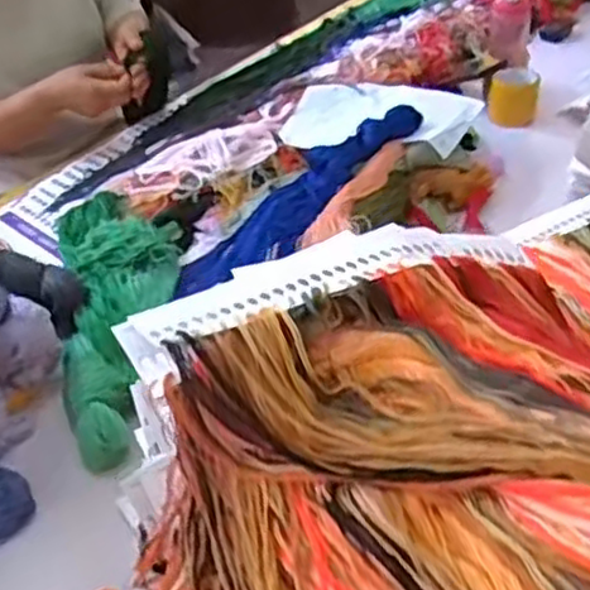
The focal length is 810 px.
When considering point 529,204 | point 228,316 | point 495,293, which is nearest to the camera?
point 228,316

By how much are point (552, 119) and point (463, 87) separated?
0.19 m

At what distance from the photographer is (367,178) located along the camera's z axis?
1.15 meters

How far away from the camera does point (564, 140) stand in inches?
56.61

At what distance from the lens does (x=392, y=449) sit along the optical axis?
0.56m

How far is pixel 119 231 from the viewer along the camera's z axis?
1.12m

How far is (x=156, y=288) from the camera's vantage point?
1092 millimetres

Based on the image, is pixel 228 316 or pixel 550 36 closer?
pixel 228 316

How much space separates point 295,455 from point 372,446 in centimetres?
5.4

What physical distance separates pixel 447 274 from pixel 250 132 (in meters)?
0.75

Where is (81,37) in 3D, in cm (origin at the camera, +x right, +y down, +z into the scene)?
(-39.5, -47.7, 148.7)

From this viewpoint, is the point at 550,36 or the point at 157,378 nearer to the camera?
the point at 157,378

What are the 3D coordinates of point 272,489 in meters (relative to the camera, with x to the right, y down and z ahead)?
(-0.016, 0.138, 0.583)

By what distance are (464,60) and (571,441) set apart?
121.6 centimetres

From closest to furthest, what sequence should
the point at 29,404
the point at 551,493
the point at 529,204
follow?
1. the point at 551,493
2. the point at 29,404
3. the point at 529,204

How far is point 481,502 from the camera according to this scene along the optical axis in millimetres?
540

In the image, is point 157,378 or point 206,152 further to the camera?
point 206,152

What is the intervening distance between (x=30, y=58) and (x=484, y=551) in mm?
1221

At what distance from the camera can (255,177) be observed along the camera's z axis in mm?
1277

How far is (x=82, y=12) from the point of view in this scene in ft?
4.86

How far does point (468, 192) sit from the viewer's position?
1250mm

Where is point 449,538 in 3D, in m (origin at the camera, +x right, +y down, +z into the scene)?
(0.101, 0.159, 0.535)

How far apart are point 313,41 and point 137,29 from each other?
441mm
